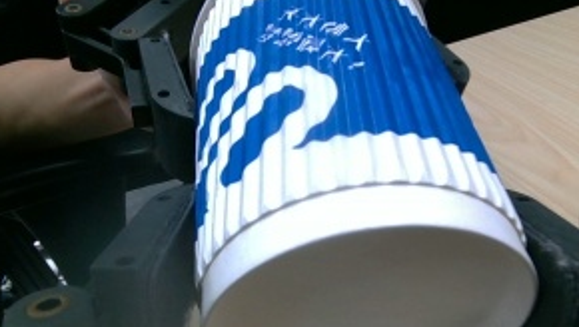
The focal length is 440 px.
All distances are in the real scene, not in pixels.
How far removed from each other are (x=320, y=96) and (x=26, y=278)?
1.332 metres

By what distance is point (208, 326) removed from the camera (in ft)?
0.201

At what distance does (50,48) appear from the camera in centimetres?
112.5

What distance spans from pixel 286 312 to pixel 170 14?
0.105 meters

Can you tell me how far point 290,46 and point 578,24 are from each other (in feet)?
1.712

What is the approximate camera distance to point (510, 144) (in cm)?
31.5

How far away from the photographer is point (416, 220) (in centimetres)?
5.2

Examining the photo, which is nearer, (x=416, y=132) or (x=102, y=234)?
(x=416, y=132)

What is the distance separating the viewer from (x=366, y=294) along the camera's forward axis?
2.40 inches

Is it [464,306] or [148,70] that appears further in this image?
[148,70]

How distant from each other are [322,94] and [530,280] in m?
0.041

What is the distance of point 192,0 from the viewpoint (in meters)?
0.143

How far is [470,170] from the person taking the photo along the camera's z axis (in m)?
0.059

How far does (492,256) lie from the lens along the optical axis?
0.058 meters

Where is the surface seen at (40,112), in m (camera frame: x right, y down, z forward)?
(-0.193, -0.039, 0.343)

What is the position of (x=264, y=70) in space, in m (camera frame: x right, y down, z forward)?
(-0.004, -0.015, 0.071)

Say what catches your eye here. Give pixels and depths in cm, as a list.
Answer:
- cup [338, 148]: 5.7 cm
